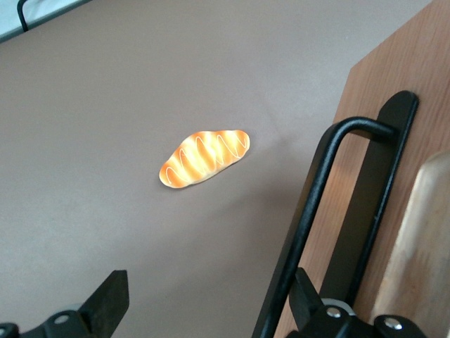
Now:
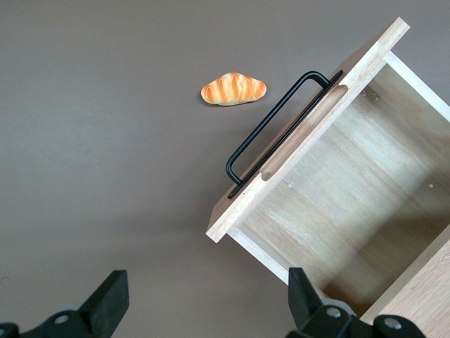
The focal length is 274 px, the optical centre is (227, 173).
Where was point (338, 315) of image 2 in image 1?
on the gripper
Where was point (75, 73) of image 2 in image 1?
out of view
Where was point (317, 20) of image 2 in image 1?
[280, 21]
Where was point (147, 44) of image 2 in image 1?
[62, 139]
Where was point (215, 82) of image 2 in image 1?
[174, 158]
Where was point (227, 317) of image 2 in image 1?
out of view
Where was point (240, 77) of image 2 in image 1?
[206, 136]
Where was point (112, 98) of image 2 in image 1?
[39, 231]
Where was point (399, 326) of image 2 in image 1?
on the gripper
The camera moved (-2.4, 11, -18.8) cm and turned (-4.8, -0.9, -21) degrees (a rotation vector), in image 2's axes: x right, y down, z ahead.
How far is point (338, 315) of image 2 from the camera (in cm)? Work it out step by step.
In image 1: it moves with the camera, so can't triangulate
Estimated depth ≈ 10.1 cm
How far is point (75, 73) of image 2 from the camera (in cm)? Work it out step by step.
In image 1: out of view, so can't triangulate
Estimated depth ≈ 57.6 cm
